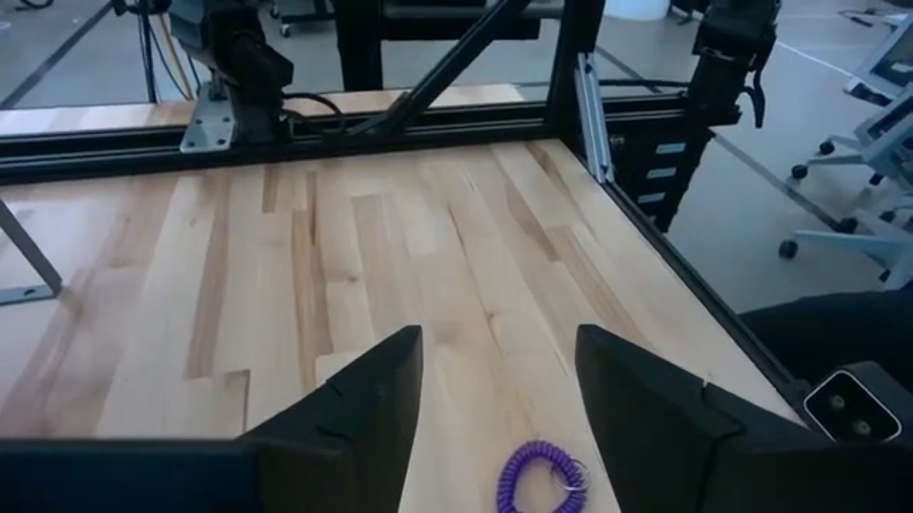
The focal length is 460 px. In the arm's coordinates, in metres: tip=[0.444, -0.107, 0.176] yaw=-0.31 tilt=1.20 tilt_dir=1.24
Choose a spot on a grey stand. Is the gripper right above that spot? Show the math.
Grey stand: pixel (20, 294)
Spot straight below the gripper: below the image
Error right in the image ≈ -0.341 m
Error up in the image ≈ 0.177 m
Image right, in the arm's axes = (cos(yaw), sin(yaw)) = (cos(-0.31), sin(-0.31)) = (0.952, -0.305)
Image up, in the arm's axes = (-sin(yaw), cos(yaw)) = (0.305, 0.952)
Move = error right · image right + error up · image up = -0.341 · (0.952, -0.305) + 0.177 · (0.305, 0.952) = (-0.271, 0.273) m
New position = tip + move = (0.444, -0.107) + (-0.271, 0.273) = (0.173, 0.166) m
Distance to move = √((-0.271)² + 0.273²) = 0.385 m
Lined up (within 0.02 m)? 0.385 ≥ 0.02, so no
